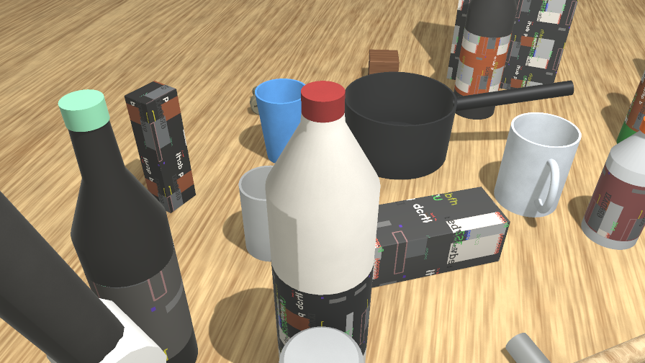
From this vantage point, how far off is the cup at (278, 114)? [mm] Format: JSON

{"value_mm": 756}

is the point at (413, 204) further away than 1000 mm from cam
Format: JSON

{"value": false}

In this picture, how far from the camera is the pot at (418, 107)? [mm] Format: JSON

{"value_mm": 888}

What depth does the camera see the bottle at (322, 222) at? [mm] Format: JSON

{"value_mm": 372}

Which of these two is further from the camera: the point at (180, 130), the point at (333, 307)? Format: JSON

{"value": "point at (180, 130)"}

